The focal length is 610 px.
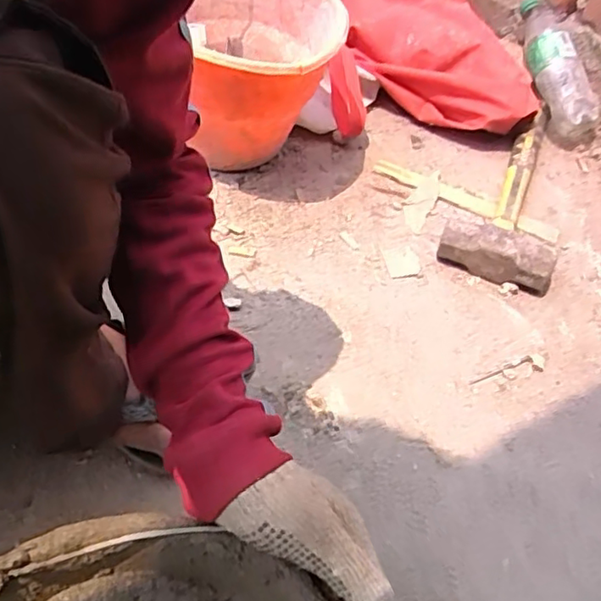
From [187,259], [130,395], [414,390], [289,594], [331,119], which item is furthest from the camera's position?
[331,119]

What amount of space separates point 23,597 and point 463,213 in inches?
23.62

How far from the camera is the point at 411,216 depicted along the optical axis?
73.4 centimetres

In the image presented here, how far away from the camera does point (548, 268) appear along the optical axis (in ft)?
2.10

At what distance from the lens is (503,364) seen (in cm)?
61.4

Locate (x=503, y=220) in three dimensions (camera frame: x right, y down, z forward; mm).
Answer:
(235, -92, 704)

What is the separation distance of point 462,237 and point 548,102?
297 millimetres

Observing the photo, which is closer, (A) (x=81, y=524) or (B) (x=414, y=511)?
(A) (x=81, y=524)

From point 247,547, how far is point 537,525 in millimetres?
303

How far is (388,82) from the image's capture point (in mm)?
833

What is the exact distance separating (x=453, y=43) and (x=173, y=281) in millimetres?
611

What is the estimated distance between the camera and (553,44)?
80.7 centimetres

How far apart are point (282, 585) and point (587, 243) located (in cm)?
56.6

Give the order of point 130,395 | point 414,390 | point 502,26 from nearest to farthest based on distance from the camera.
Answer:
point 130,395, point 414,390, point 502,26

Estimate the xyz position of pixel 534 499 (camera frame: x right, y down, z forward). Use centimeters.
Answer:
(20.6, 17.6, 53.6)

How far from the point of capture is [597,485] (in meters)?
0.55

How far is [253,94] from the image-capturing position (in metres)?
0.64

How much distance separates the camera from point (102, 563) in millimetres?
351

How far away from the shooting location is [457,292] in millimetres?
667

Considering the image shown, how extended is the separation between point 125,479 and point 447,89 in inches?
24.75

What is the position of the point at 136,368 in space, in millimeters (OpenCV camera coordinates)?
(-100, 41, 373)

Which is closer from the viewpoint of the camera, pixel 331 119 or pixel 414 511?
pixel 414 511

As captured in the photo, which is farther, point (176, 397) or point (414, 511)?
point (414, 511)
